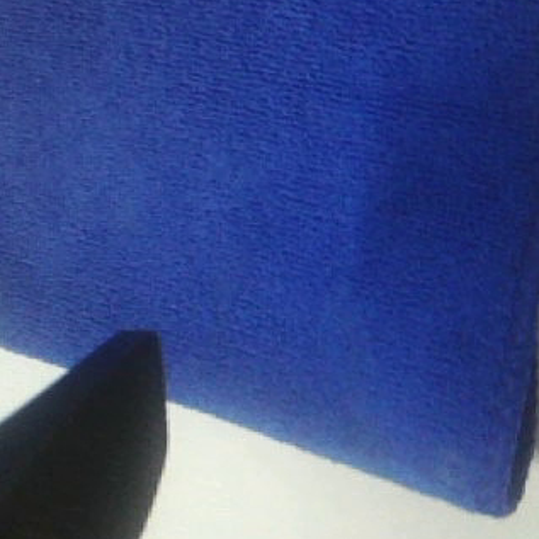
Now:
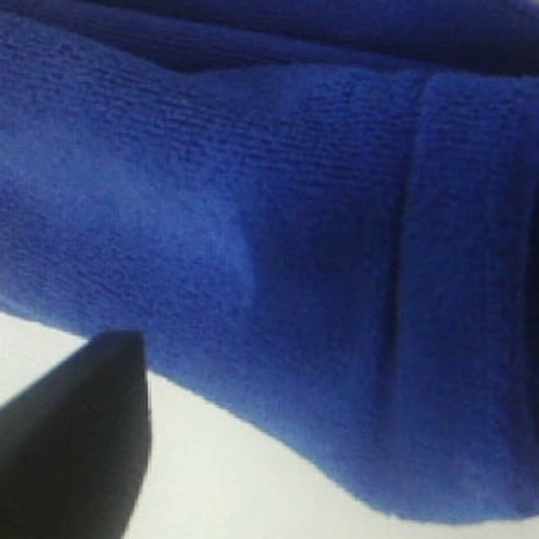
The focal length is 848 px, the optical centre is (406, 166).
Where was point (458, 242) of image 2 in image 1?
moved
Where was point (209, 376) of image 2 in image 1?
moved
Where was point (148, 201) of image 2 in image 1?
moved
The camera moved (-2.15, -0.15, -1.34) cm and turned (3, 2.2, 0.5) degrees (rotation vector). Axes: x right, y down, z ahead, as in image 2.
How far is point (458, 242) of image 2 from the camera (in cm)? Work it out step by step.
Same point in image 1: it moved, so can't triangulate
Estimated depth ≈ 12.6 cm
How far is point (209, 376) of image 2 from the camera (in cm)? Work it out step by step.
Same point in image 1: it moved, so can't triangulate
Estimated depth ≈ 15.3 cm
